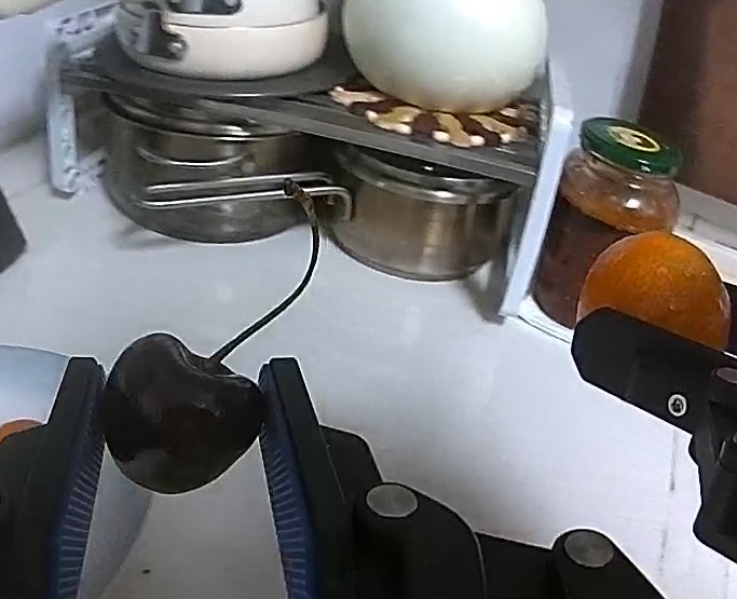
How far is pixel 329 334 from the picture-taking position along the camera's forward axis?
0.46 meters

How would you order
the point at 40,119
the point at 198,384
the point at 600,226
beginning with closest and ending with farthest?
the point at 198,384
the point at 600,226
the point at 40,119

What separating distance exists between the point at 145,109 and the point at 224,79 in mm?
70

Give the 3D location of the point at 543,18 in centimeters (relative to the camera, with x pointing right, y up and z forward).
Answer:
(14.2, 20.1, 45.8)

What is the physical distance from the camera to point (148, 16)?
0.43m

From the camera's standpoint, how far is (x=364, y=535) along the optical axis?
80 mm

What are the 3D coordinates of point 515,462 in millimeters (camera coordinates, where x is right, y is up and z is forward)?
(93, -99, 391)

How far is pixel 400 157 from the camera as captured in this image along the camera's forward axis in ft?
1.58

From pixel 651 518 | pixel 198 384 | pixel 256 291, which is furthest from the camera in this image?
pixel 256 291

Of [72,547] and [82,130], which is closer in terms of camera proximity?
[72,547]

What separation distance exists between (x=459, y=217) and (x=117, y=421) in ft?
1.38

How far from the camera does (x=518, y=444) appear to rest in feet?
1.33

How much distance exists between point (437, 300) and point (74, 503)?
0.45 m

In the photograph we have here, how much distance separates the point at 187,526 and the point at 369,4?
1.176 ft

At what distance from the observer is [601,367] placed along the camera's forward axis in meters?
0.16

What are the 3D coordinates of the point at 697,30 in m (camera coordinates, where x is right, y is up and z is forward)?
(0.287, 0.201, 0.471)

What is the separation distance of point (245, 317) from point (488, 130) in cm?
21.8

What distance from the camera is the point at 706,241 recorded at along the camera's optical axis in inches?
22.77

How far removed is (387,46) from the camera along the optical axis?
446 millimetres

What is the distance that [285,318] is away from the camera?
1.540 ft

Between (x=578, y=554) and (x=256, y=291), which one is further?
(x=256, y=291)

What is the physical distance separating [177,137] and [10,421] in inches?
9.97
